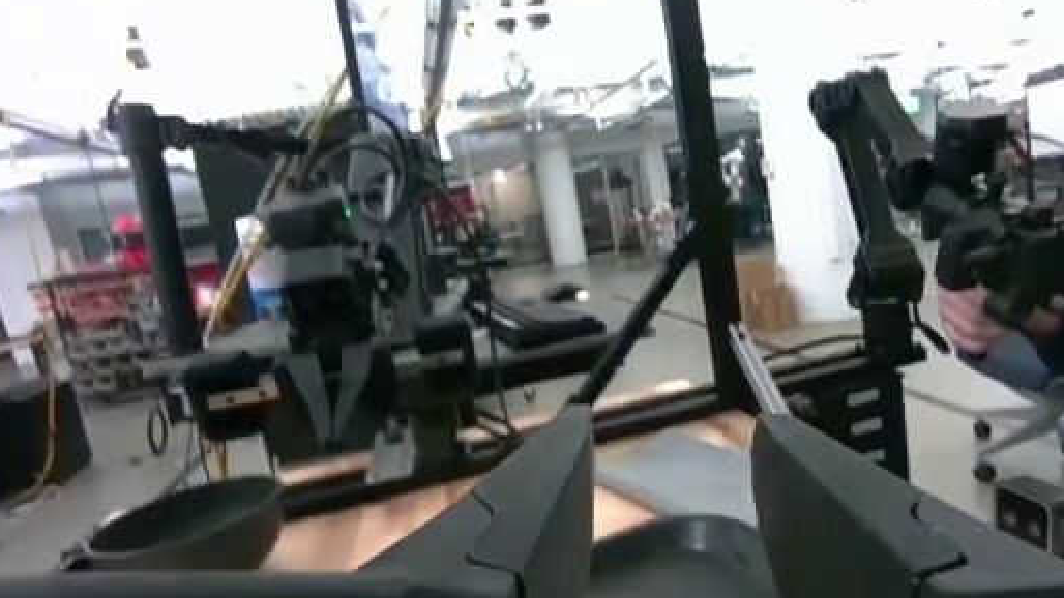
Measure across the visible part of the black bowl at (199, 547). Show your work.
Real size ~ 15.1 cm
Opposite edges: (106, 523), (280, 523)
Apparent size = 280 - 106 = 174 px
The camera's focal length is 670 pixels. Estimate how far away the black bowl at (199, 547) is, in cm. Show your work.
Distance from the camera = focal length * real size / apparent size = 670 * 15.1 / 174 = 58.1 cm
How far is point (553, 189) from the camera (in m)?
4.597
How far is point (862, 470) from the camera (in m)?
0.081
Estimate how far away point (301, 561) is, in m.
0.614
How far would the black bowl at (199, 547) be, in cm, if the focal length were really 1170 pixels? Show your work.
Distance from the camera = focal length * real size / apparent size = 1170 * 15.1 / 174 = 101.5 cm
